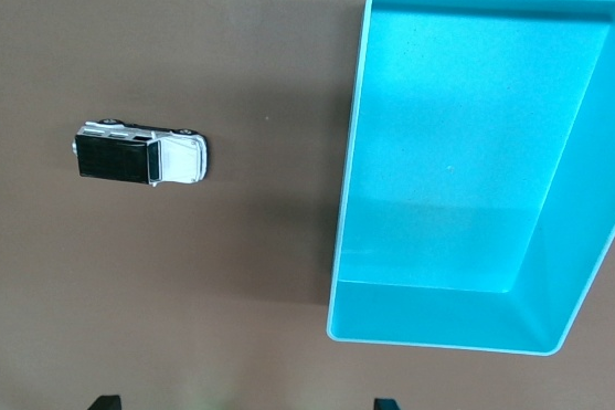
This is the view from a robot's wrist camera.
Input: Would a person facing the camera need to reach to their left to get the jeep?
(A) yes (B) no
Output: (B)
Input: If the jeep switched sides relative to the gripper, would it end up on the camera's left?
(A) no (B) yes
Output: (A)
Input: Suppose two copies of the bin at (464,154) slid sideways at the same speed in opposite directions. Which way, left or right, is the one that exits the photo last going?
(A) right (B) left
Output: (B)
